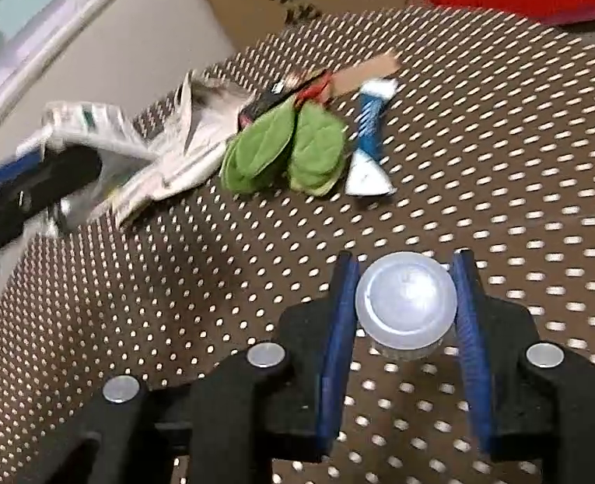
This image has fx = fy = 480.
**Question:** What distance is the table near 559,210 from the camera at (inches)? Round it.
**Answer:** 8 in

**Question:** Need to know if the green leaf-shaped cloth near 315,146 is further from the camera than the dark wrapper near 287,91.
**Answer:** no

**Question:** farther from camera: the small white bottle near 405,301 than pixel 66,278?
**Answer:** no

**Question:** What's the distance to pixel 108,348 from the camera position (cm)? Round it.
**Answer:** 30 cm

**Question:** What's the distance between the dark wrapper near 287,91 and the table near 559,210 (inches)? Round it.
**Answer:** 8 in

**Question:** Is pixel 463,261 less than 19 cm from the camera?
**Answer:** yes

